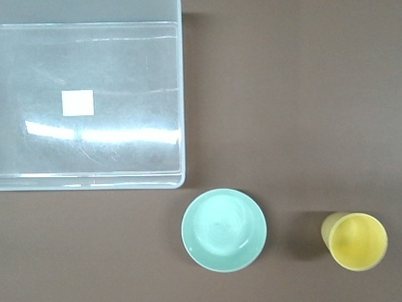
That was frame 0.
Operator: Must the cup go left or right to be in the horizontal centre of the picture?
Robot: left
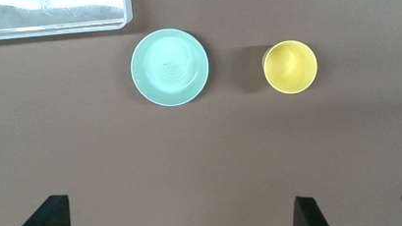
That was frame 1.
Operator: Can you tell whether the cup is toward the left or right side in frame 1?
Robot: right
